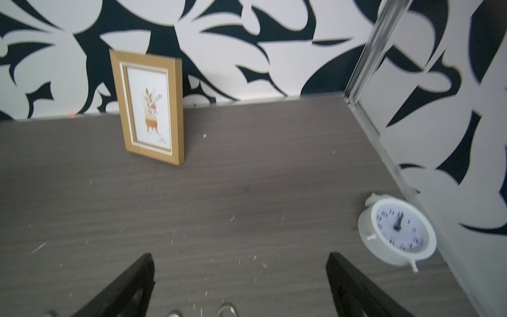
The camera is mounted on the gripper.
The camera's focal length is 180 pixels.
Prompt: how far is the white clock in front of gripper along the direction its pointing
I need it in meters.
Response: Roughly 0.130 m.

Prompt: Does the white clock lie on the left-hand or right-hand side of the gripper?
Response: Right.

